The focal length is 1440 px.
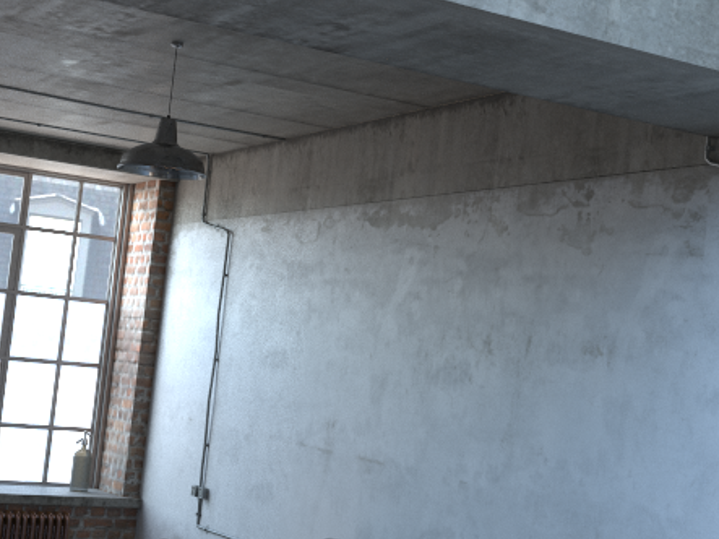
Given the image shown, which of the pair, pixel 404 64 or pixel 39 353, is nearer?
pixel 404 64

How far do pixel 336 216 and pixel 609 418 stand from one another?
352cm

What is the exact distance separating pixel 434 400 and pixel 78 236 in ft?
18.9

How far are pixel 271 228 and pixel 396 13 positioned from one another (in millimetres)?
6286

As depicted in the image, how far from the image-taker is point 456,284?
8901 millimetres

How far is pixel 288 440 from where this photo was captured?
10687 millimetres

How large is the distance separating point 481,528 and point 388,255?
2144 mm

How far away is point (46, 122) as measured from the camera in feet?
38.9

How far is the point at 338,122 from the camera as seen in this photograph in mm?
10398

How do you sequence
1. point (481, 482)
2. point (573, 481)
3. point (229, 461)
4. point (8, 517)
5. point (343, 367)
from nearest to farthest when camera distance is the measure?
1. point (573, 481)
2. point (481, 482)
3. point (343, 367)
4. point (229, 461)
5. point (8, 517)

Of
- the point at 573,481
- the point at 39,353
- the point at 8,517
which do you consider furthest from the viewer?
the point at 39,353

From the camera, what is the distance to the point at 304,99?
9653 millimetres

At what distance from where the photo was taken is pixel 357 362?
989 cm

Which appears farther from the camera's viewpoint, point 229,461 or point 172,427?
point 172,427

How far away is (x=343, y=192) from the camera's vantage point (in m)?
10.4

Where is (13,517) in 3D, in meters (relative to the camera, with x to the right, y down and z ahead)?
(-2.91, 2.08, 12.47)

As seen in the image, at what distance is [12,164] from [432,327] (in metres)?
5.68

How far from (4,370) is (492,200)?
6325mm

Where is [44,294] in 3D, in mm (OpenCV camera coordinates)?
(-2898, 227, 13543)

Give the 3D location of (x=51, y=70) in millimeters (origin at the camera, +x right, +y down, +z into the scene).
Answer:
(-2017, -1307, 9554)

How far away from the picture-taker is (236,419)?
37.8 feet

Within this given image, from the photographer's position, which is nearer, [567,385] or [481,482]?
[567,385]

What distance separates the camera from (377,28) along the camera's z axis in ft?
17.9
